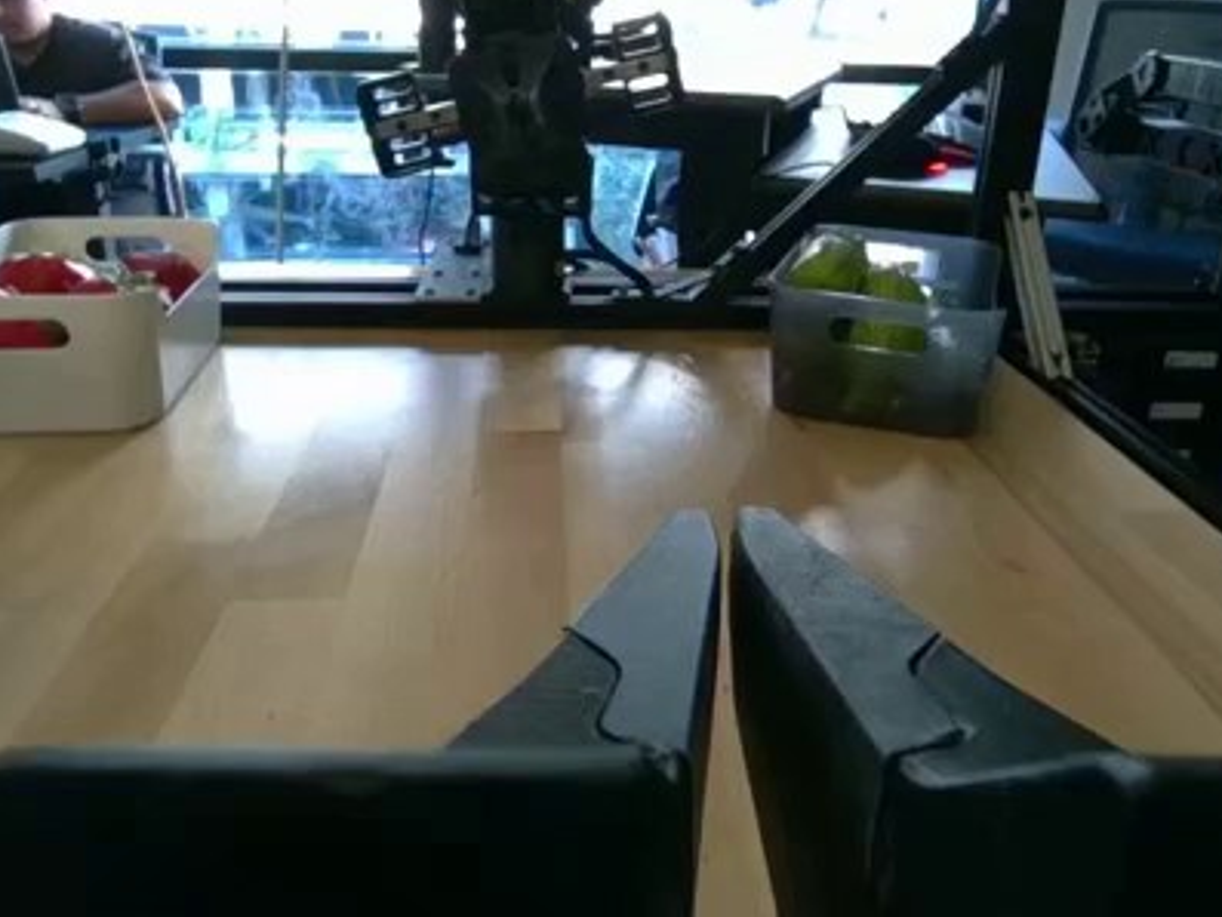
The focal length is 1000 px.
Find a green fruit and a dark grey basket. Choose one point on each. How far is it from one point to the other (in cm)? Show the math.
Green fruit: pixel (829, 269), depth ≈ 65.8 cm
Dark grey basket: pixel (906, 392), depth ≈ 59.8 cm
Gap in the image plane ≈ 8.7 cm
Depth gap = 65.8 - 59.8 = 6.0 cm
Total distance = √(gap in the image plane² + depth gap²) = √(8.7² + 6.0²) = 10.6 cm
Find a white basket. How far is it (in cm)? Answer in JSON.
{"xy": [96, 383], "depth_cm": 55.5}
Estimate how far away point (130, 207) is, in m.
2.608
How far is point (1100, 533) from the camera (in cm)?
50.1
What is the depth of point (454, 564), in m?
0.452
